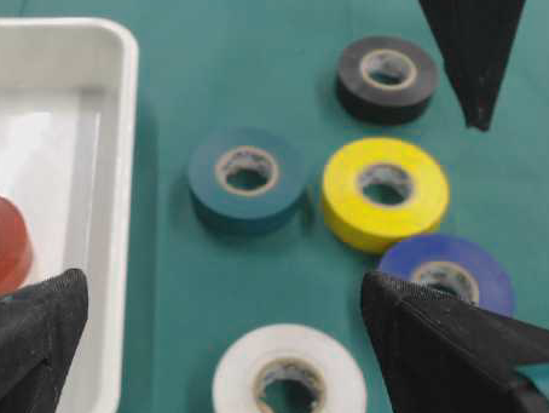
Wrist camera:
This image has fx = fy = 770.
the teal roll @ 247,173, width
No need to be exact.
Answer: 3 inches
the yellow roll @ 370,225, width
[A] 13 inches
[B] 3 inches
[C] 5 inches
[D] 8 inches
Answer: [B] 3 inches
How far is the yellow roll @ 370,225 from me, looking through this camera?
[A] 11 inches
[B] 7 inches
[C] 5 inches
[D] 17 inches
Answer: [D] 17 inches
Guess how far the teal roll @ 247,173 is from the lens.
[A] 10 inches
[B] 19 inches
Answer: [B] 19 inches
